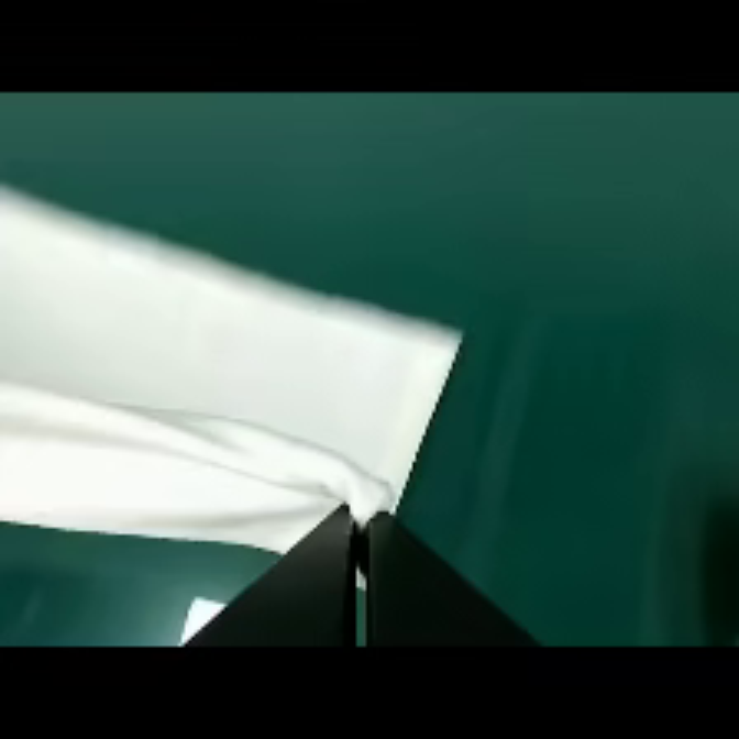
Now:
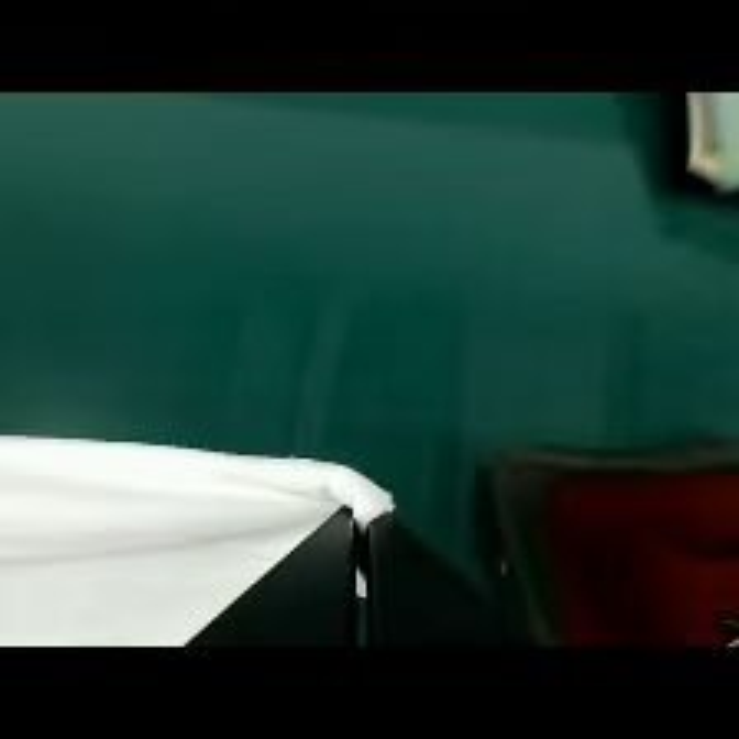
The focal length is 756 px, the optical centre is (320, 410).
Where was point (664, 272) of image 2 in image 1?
out of view
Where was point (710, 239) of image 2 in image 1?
out of view
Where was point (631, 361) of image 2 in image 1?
out of view
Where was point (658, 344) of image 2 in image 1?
out of view
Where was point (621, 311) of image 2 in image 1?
out of view
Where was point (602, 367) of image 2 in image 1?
out of view
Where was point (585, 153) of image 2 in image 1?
out of view
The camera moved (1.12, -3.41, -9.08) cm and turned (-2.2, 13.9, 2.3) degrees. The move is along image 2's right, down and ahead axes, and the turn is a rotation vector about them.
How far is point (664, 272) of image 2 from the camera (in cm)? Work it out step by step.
Match in image 1: out of view, so can't triangulate
Depth by eye ≈ 62.5 cm
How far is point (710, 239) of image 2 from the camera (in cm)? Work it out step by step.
Match in image 1: out of view, so can't triangulate
Depth by eye ≈ 63.4 cm
